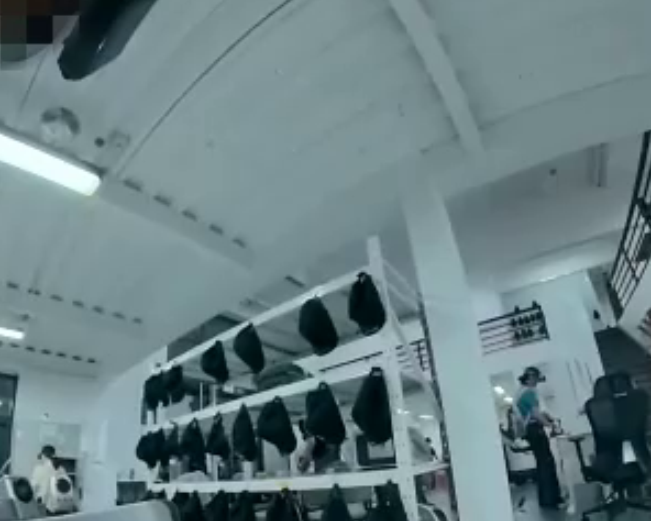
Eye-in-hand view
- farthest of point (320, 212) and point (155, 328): Point (155, 328).
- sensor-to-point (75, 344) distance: 4.0 m.
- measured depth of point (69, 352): 4.2 m.
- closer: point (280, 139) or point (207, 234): Point (280, 139).
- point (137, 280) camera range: 3.2 m.
